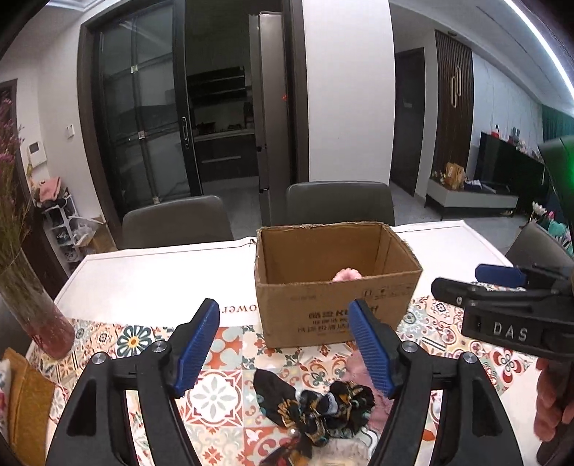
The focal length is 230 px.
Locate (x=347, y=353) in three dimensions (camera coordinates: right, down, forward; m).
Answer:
(0.101, 0.200, 0.327)

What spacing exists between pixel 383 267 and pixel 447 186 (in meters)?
2.382

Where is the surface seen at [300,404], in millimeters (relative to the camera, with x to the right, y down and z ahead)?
(19, 225, 233)

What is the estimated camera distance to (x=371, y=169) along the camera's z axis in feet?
4.676

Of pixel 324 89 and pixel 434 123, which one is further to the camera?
pixel 434 123

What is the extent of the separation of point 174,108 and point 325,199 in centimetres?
118.5

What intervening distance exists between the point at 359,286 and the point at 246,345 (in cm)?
22.0

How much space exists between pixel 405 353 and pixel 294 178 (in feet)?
4.902

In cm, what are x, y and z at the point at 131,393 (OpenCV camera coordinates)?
(-26.6, 27.0, 24.1)

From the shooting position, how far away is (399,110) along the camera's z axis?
2837mm

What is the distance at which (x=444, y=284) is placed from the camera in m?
0.135

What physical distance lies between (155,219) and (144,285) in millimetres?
232

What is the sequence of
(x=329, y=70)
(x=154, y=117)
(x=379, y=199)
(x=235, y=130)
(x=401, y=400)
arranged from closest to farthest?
(x=401, y=400) < (x=379, y=199) < (x=329, y=70) < (x=154, y=117) < (x=235, y=130)

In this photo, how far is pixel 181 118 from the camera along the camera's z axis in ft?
3.898

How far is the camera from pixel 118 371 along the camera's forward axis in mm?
57

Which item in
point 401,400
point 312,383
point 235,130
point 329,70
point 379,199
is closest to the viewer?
point 401,400

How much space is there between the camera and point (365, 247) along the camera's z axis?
0.416 metres

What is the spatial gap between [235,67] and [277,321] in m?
3.473

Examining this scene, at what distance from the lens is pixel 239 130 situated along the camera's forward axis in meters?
2.946

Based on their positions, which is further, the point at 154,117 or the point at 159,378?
the point at 154,117

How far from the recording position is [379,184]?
716mm

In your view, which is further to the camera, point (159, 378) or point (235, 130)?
point (235, 130)

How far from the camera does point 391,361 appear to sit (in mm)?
69
